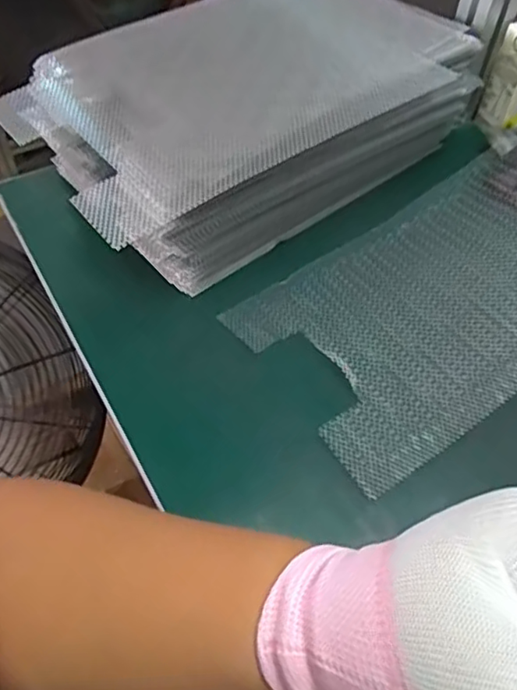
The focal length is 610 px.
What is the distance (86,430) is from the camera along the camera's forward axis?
33.34 inches

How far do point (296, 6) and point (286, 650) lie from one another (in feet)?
1.916

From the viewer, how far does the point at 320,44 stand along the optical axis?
0.558 m

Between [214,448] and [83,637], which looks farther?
[214,448]

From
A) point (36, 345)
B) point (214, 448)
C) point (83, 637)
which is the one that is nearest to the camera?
point (83, 637)

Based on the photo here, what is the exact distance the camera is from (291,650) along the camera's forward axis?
18.8 centimetres

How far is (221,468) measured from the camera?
415 millimetres

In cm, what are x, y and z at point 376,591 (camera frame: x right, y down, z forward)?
(3.5, 7.2, 17.6)

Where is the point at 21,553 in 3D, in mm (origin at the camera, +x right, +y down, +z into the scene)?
(-97, 85, 248)

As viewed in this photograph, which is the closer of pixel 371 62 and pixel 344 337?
pixel 344 337

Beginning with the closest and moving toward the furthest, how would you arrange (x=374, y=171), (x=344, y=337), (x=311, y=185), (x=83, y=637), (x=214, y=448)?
(x=83, y=637) < (x=214, y=448) < (x=344, y=337) < (x=311, y=185) < (x=374, y=171)

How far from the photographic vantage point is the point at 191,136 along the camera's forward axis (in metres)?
0.486

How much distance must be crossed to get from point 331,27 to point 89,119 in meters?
0.245

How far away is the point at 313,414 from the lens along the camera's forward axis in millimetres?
442

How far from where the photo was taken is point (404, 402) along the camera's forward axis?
1.458ft

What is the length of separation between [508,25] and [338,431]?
442 millimetres

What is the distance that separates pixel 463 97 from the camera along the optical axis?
1.923 ft

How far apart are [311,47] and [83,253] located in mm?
273

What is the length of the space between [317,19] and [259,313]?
29.2 centimetres

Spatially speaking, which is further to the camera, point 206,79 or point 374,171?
point 374,171

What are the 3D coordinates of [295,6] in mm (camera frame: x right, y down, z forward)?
(36, -319, 595)

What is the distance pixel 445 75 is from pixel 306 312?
23.9 centimetres

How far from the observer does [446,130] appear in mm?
627
